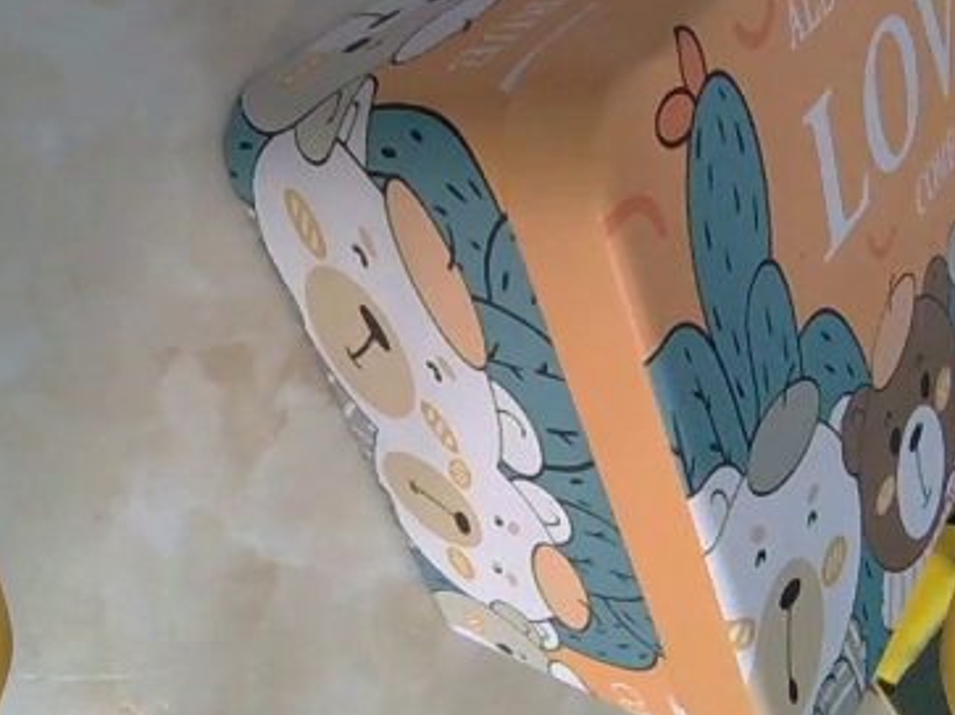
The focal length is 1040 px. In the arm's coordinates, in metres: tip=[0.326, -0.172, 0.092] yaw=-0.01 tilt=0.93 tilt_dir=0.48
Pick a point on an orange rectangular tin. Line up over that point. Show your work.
Orange rectangular tin: pixel (661, 214)
Going straight down, the gripper lands at: (56, 450)
Offset right in the picture ~ 0.033 m
Offset up in the picture ~ 0.035 m
Picture right, in the arm's axes = (cos(yaw), sin(yaw)) = (cos(-0.01), sin(-0.01)) = (1.000, -0.010)
Picture up, in the arm's axes = (-sin(yaw), cos(yaw)) = (0.010, 1.000)
Move = offset right * picture right + offset up * picture up = 0.033 * (1.000, -0.010) + 0.035 * (0.010, 1.000) = (0.033, 0.035) m
Target = tip + move = (0.326, -0.172) + (0.033, 0.035) = (0.359, -0.137) m
Length of the move = sqrt(0.033**2 + 0.035**2) = 0.048 m
Lined up already (within 0.02 m)? 0.048 >= 0.02, so no
